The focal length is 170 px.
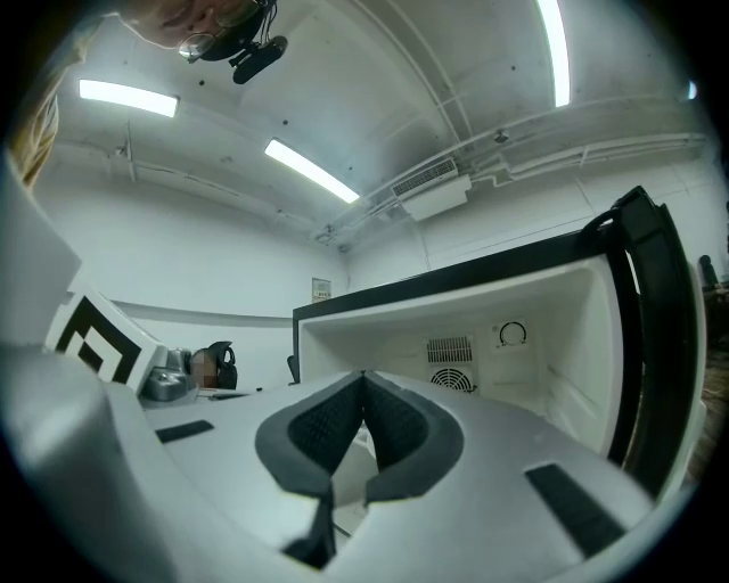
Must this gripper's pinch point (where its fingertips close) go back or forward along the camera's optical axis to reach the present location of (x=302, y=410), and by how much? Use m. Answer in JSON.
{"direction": "back", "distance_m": 0.050}

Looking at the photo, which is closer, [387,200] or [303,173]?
[303,173]

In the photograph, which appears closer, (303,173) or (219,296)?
(303,173)

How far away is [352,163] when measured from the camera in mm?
2123

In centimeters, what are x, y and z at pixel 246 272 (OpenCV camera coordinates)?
(-167.1, -23.1, 215.4)

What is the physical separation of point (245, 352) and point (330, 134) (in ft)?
9.774

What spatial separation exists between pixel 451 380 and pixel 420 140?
2688 millimetres

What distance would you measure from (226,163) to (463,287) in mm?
2902

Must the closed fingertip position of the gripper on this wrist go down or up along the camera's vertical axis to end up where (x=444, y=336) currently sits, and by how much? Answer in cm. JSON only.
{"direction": "down", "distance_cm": 4.0}

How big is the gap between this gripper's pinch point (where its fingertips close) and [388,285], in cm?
9.4

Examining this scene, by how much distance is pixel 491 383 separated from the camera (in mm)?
237

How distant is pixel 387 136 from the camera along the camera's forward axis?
1.746 m

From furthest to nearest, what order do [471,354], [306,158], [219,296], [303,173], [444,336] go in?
[219,296] > [303,173] > [306,158] > [444,336] > [471,354]

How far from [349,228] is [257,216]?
1.597 metres

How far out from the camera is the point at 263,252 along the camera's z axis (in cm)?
240.7

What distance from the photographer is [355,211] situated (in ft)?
9.243

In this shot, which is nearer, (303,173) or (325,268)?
(303,173)

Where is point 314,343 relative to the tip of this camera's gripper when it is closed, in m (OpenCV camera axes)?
(-0.080, 0.043, 0.182)

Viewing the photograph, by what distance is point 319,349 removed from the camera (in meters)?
0.292

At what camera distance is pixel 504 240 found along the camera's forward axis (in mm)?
1913

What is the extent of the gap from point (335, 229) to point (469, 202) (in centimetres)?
230.4

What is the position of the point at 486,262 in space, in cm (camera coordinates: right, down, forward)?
(9.4, -2.0, 11.5)

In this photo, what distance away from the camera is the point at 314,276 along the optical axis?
3.098 meters

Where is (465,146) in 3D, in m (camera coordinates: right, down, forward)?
(1.329, -1.884, 1.680)

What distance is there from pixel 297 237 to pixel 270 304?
4.402 feet

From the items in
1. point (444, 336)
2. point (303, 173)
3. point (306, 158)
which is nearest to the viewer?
point (444, 336)

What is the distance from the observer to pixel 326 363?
29.4 centimetres
